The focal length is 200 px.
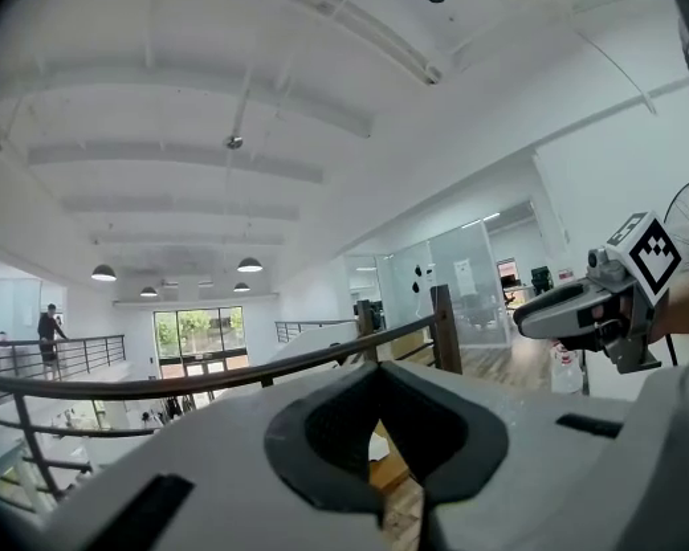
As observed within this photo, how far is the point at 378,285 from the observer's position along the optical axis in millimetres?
5437

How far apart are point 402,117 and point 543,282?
6.350 meters

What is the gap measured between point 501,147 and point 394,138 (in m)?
1.481

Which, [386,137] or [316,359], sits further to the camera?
[386,137]

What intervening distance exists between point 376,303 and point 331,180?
3.376 m

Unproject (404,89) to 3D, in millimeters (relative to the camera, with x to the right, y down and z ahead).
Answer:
(725, -2508, 1970)

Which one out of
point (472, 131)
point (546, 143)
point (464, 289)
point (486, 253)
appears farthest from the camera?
point (464, 289)

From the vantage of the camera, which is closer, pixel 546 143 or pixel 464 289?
pixel 546 143

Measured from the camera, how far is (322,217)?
403.0 cm

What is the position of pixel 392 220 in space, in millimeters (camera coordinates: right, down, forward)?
(624, -723, 2491)

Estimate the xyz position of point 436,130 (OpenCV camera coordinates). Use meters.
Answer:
(0.978, -1.618, 1.742)

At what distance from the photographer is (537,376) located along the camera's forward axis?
1636 millimetres

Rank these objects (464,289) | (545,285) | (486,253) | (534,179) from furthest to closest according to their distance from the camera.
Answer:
(545,285) → (464,289) → (486,253) → (534,179)

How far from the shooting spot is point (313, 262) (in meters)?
4.537

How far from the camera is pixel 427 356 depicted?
3.799m

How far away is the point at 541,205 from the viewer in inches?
86.64

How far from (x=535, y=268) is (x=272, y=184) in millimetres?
8307

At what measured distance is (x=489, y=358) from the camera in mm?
2760

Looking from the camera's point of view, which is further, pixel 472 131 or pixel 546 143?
pixel 472 131

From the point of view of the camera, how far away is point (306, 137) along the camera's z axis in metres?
2.870

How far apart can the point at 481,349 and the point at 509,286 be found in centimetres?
421.5

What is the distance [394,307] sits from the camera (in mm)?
5177

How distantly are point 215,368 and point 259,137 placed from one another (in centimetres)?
794.6
